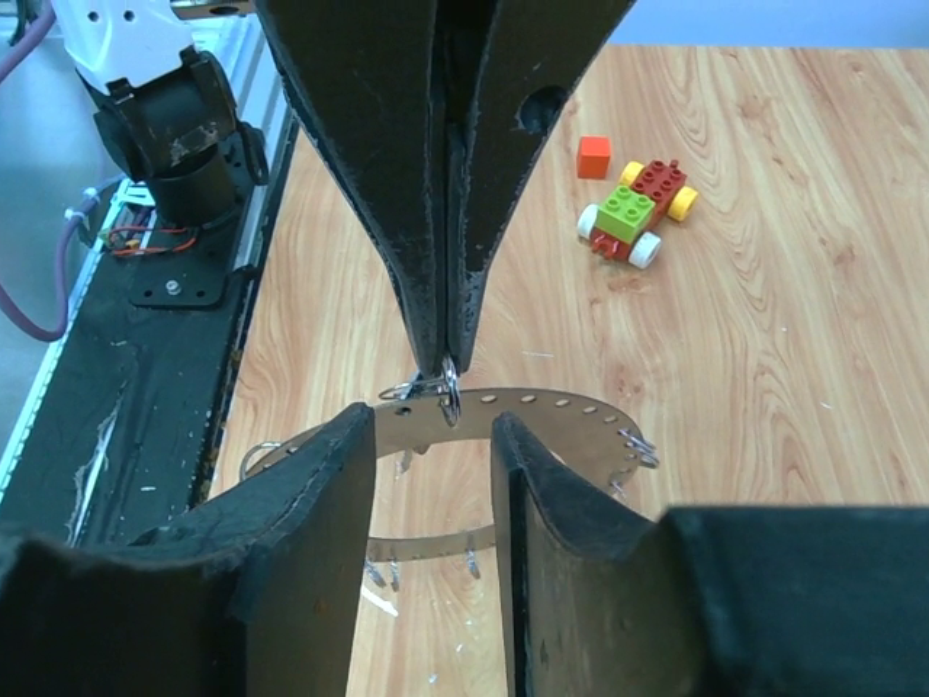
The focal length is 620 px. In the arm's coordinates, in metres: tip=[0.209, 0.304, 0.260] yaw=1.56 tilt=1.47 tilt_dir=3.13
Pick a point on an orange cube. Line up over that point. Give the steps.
Orange cube: pixel (592, 144)
Going straight down, the gripper lands at: (433, 619)
Offset right in the image ≈ 0.128 m
Offset up in the image ≈ 0.372 m
Image right, in the arm's axes = (cos(yaw), sin(yaw)) = (cos(1.56), sin(1.56)) = (0.011, 1.000)
Image up, in the arm's axes = (-sin(yaw), cos(yaw)) = (-1.000, 0.011)
Move = offset right * image right + offset up * image up = 0.128 * (0.011, 1.000) + 0.372 * (-1.000, 0.011) = (-0.371, 0.132) m
Goal = tip + move = (0.209, 0.304) + (-0.371, 0.132) = (-0.162, 0.436) m
Distance to move = sqrt((-0.371)^2 + 0.132^2) = 0.394 m
Lined up before moving (within 0.02 m)? 0.394 >= 0.02, so no
